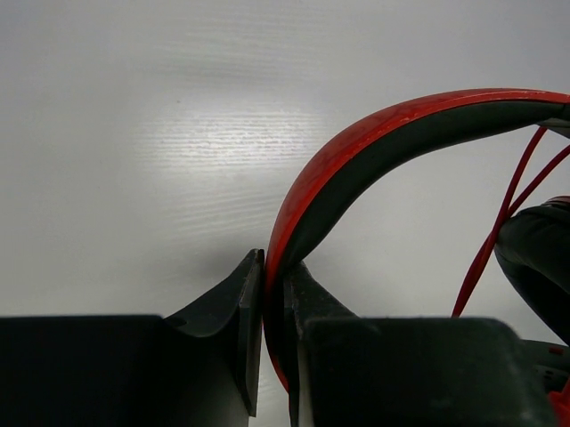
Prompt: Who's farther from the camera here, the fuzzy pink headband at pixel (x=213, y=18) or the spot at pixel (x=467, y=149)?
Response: not in this picture

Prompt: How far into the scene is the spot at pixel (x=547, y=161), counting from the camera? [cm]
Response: 39.3

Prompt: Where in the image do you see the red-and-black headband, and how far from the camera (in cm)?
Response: (x=356, y=156), 10.4 cm

